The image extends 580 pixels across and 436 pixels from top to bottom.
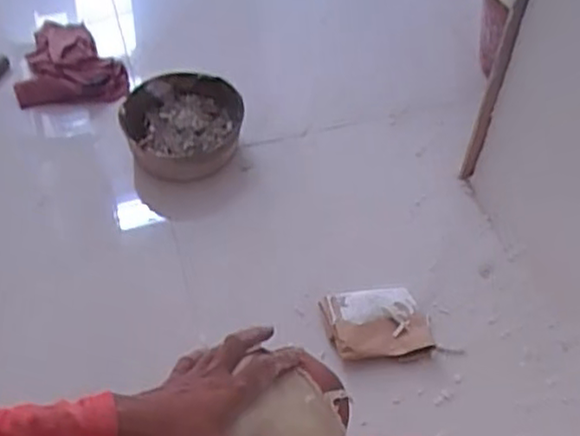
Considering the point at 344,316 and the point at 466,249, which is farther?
the point at 466,249

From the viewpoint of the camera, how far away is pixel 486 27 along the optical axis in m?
1.238

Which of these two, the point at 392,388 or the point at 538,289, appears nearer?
the point at 392,388

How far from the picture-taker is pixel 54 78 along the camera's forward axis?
118.5cm

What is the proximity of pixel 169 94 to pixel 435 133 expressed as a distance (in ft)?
1.428

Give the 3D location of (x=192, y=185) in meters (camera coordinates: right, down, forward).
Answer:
(-0.154, -0.051, 1.090)

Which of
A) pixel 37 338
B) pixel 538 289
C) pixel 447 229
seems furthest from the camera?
pixel 37 338

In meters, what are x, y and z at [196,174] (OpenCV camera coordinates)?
(-0.148, -0.069, 1.096)

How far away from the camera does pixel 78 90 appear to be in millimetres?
1187

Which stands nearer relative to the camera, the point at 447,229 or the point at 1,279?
the point at 447,229

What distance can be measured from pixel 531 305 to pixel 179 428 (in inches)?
23.34

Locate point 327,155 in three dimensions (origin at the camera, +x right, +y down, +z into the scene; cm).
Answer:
(6.2, -10.2, 113.7)

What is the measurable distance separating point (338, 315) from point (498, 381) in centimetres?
21.6

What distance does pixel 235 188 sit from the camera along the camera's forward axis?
1.135 metres

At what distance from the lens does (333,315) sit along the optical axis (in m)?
0.905

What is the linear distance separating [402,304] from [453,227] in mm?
209

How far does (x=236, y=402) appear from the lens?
540 millimetres

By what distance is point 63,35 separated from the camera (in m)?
1.285

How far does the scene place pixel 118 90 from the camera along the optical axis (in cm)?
122.3

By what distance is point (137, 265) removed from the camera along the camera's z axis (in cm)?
150.8

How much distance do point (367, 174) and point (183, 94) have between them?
33.1cm

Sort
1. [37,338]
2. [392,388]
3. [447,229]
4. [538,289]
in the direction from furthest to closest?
[37,338], [447,229], [538,289], [392,388]

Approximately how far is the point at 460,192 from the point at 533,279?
0.181 meters
